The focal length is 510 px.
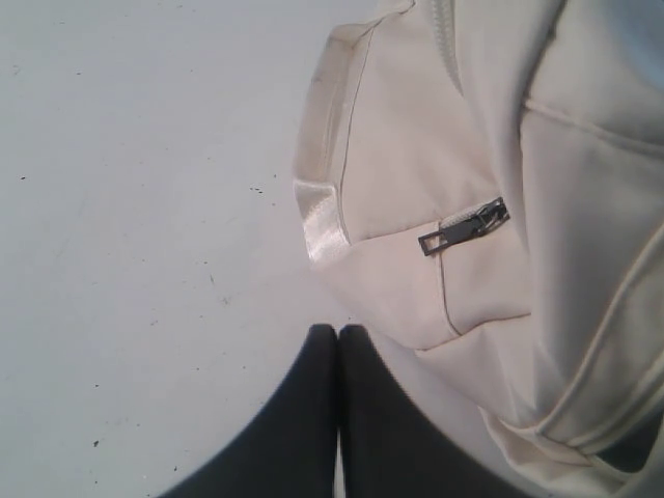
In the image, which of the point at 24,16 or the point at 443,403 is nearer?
the point at 443,403

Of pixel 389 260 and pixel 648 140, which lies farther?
pixel 389 260

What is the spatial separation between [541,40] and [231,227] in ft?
0.700

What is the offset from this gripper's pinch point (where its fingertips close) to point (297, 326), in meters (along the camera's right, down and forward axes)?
(-0.018, 0.017, 0.127)

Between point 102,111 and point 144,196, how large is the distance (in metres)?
0.110

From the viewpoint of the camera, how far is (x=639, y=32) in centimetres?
11.0

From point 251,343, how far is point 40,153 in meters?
0.222

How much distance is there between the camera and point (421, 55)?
28.3 centimetres

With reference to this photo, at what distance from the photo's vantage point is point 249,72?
411mm

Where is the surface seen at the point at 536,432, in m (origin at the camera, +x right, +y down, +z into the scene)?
(0.064, 0.064, 0.160)

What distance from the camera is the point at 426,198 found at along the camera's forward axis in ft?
0.726

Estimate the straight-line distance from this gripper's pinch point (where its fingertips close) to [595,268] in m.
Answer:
0.064

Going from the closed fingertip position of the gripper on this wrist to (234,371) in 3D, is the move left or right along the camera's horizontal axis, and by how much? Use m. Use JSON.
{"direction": "left", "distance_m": 0.045}

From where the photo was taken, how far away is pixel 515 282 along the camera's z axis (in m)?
0.170

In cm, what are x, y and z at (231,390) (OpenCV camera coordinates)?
(-4.4, 7.3, 22.8)

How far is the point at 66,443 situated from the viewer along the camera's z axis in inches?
8.60

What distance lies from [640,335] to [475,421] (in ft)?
0.337

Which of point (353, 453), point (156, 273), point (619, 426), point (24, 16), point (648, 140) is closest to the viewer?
point (353, 453)

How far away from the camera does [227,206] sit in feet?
1.006

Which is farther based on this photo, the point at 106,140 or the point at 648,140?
the point at 106,140

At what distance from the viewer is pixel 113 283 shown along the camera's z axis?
10.75 inches

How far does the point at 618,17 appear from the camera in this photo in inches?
4.24

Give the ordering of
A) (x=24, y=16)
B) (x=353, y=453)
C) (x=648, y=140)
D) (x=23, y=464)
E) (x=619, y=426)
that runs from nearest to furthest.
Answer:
1. (x=353, y=453)
2. (x=648, y=140)
3. (x=619, y=426)
4. (x=23, y=464)
5. (x=24, y=16)

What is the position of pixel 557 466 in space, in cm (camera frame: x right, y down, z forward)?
(7.6, 8.0, 17.2)

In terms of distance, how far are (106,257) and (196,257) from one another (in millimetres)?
51

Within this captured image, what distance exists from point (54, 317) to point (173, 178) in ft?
0.356

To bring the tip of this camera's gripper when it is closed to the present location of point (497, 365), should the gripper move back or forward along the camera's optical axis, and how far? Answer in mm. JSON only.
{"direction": "forward", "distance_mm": 52}
